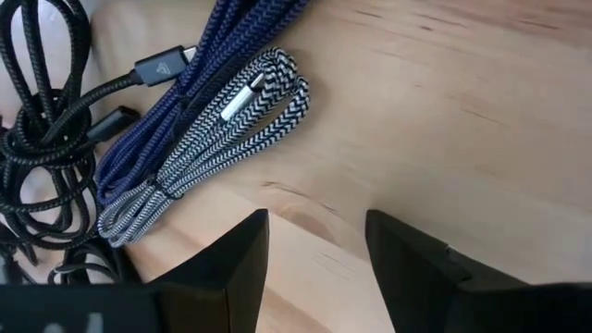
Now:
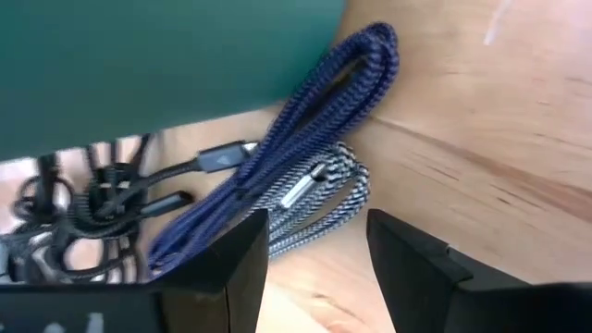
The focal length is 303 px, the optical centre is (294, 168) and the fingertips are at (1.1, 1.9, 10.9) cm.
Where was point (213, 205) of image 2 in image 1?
[157, 119]
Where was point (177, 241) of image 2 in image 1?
[125, 162]
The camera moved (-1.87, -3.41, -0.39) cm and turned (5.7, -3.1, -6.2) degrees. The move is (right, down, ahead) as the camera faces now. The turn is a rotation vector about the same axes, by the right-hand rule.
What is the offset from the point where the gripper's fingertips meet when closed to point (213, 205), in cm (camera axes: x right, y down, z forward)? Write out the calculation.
Same point in image 1: (157, 119)
Lens distortion: small
With the camera's turn undone = (157, 119) rotated by (-5.7, 3.1, 6.2) degrees = (182, 137)
Disparity in y = 137 - 205 = -68 px
Pixels from centre = 137 - 168 = -31 px
Depth = (focal length · move down - pixels from centre · move ahead) / disparity = (303 · (-3.41) - (-31) · (-0.39)) / (-68) = (-1033.23 - 12.09) / (-68) = -1045.32 / (-68) = 15.4 cm
Right of the camera = (x - centre x) · depth / focal length = (213 - 294) · 15.4 / 303 = -4.1 cm
Down from the camera = (y - centre y) · depth / focal length = (205 - 168) · 15.4 / 303 = 1.9 cm
Offset = (right, down, depth) - fingertips = (-4.1, 1.9, 15.4) - (1.1, 1.9, 10.9) = (-5.2, 0.0, 4.5) cm
Between the fingers? no
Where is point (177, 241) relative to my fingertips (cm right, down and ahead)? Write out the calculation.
Same point in image 1: (125, 162)
Lens distortion: small
With the camera's turn undone = (125, 162) rotated by (-5.7, 3.1, 6.2) degrees = (146, 175)
Disparity in y = 175 - 241 = -66 px
Pixels from centre = 175 - 168 = 7 px
Depth = (focal length · move down - pixels from centre · move ahead) / disparity = (303 · (-3.41) - 7 · (-0.39)) / (-66) = (-1033.23 - (-2.73)) / (-66) = -1030.5 / (-66) = 15.6 cm
Right of the camera = (x - centre x) · depth / focal length = (177 - 294) · 15.6 / 303 = -6.0 cm
Down from the camera = (y - centre y) · depth / focal length = (241 - 168) · 15.6 / 303 = 3.8 cm
Offset = (right, down, depth) - fingertips = (-6.0, 3.8, 15.6) - (1.1, 1.9, 10.9) = (-7.1, 1.9, 4.7) cm
Between the fingers? no
